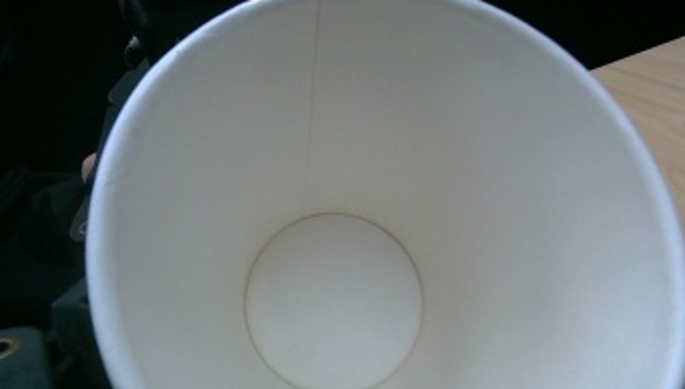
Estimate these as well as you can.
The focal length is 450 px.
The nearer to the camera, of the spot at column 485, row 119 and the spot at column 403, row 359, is the spot at column 485, row 119.
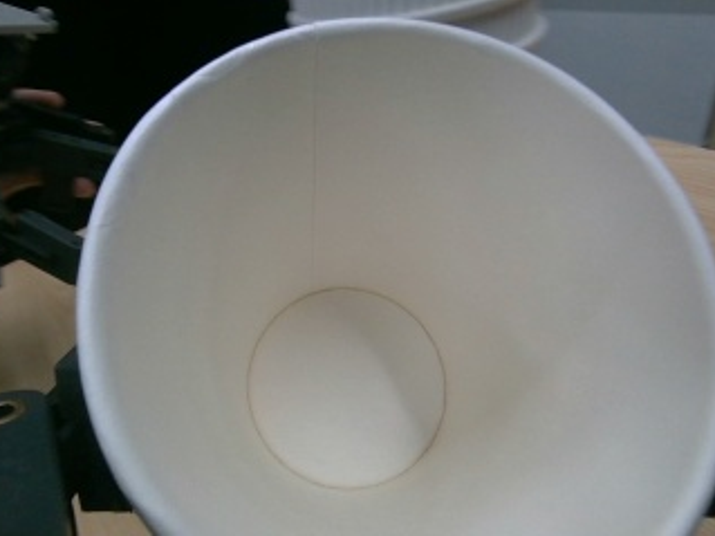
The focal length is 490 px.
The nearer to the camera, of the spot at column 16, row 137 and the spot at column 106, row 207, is the spot at column 106, row 207.
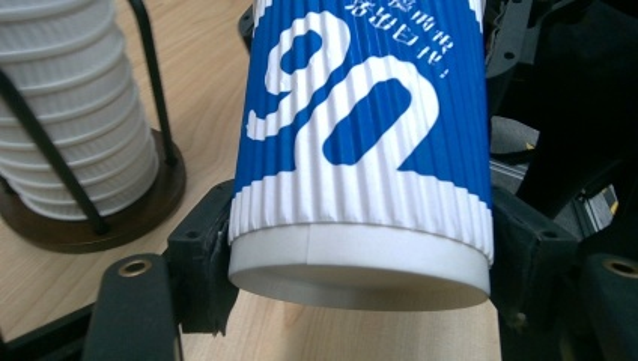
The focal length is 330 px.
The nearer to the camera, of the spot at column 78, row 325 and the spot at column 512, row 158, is the spot at column 78, row 325.
